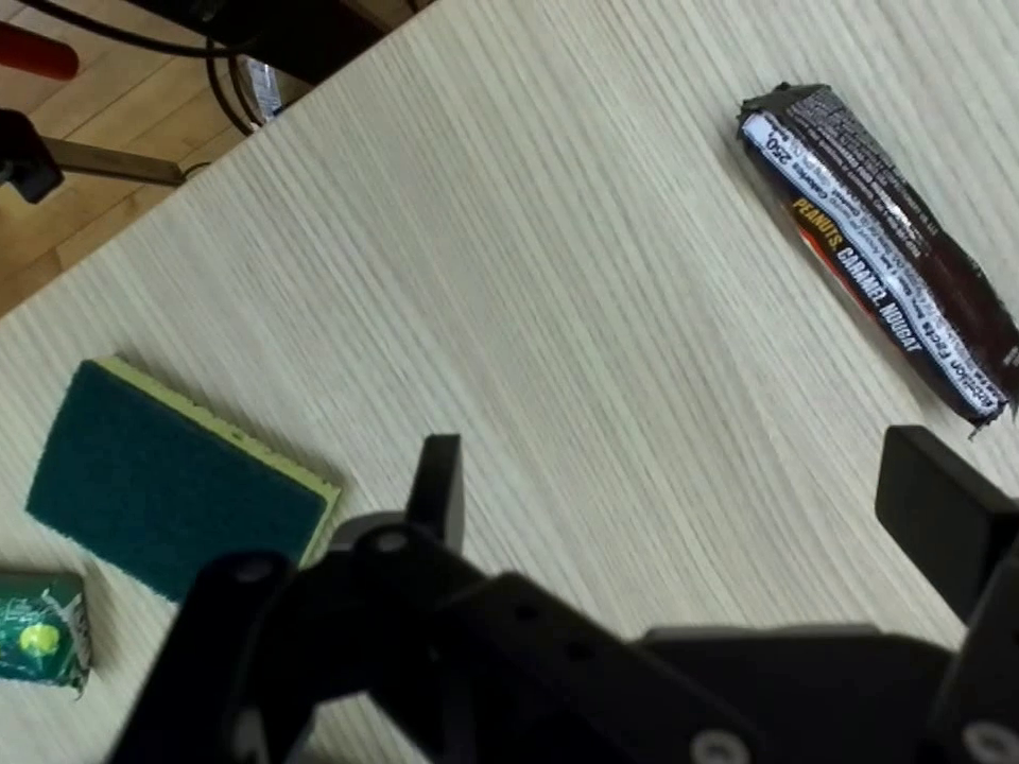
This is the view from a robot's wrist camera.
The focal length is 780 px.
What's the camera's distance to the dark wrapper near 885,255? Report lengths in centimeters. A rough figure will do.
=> Its depth is about 23 centimeters.
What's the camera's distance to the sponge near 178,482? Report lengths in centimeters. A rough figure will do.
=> Its depth is about 29 centimeters.
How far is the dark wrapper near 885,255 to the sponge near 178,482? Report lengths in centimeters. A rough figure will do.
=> Roughly 26 centimeters.
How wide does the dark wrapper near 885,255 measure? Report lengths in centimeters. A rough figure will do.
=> 3 centimeters, roughly.
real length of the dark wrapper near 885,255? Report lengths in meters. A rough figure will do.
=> 0.12 meters or so.
